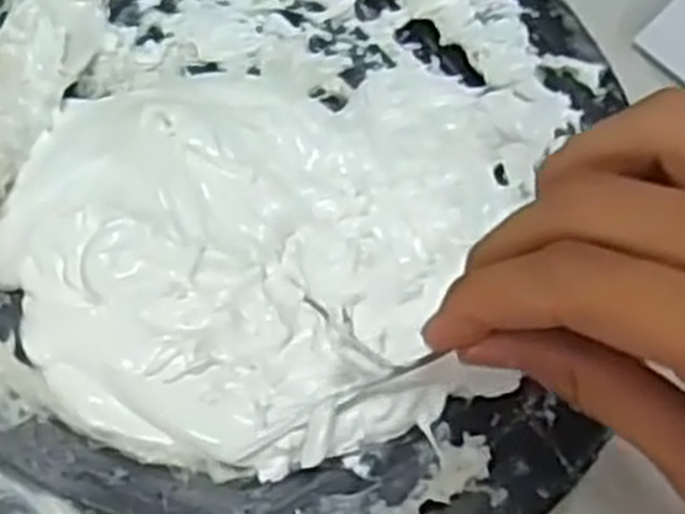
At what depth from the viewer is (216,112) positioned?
0.319m

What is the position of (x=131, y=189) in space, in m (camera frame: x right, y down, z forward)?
(-0.066, -0.021, 0.299)

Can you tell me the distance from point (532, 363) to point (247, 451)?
0.081 m

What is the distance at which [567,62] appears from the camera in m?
0.356

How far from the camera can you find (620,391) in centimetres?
24.8

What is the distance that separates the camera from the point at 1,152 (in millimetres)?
293

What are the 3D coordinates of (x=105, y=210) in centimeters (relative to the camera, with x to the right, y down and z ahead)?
(-7.3, -1.4, 29.5)

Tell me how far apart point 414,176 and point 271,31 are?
0.081 meters

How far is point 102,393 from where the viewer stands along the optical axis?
0.925ft

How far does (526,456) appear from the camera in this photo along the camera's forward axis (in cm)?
30.1

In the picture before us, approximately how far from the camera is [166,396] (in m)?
0.278

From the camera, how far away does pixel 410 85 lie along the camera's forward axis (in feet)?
1.156

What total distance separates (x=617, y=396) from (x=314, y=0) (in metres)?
0.189

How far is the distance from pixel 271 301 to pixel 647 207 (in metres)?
0.109

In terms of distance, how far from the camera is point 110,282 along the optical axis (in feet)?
0.938

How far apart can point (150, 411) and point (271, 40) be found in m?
0.148

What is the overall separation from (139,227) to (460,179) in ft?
0.346

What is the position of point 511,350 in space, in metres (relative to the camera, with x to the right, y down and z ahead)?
(0.040, 0.023, 0.259)
